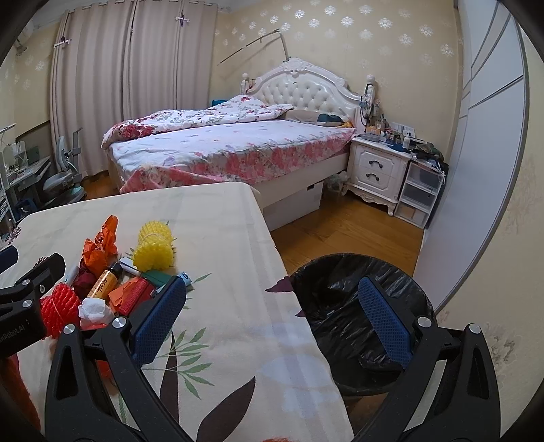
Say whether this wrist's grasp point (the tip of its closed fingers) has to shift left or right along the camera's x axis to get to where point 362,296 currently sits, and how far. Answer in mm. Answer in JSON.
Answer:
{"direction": "right", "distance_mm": 48}

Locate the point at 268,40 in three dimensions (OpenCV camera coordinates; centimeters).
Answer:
(-6.5, -244.9, 210.3)

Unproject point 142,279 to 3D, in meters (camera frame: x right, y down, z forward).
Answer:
(-0.142, 0.066, 0.190)

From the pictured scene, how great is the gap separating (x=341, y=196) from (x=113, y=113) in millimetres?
2958

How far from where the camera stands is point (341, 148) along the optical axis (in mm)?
1559

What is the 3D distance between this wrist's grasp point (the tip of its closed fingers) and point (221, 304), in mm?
113

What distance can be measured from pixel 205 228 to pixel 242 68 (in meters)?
3.259

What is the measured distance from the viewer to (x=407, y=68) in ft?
4.311

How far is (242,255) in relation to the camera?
0.277 m

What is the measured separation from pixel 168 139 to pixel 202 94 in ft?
7.897

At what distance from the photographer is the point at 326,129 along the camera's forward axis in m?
1.568

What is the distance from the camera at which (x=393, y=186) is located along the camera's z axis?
1.548 m

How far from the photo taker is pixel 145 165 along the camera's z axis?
0.555 meters

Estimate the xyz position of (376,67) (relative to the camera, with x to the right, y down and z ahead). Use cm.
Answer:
(104.8, -152.5, 150.9)

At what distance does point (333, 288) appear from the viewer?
0.383 m

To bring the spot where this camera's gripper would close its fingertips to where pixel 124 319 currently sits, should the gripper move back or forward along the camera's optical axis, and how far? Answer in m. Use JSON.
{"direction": "back", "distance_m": 0.069}

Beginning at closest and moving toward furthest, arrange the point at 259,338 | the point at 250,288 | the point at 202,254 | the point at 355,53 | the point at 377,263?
the point at 259,338, the point at 250,288, the point at 202,254, the point at 377,263, the point at 355,53

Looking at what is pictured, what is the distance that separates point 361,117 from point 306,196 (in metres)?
1.113

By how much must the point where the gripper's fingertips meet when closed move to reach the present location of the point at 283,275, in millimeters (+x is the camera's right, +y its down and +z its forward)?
(12, 33, 121)

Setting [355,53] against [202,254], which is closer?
[202,254]

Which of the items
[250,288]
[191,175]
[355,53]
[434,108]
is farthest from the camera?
[355,53]

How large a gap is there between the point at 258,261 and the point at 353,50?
2.419 metres

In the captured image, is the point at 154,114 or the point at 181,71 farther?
the point at 181,71

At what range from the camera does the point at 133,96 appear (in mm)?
1956

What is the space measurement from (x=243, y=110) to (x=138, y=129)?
4.043ft

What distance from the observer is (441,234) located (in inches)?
31.25
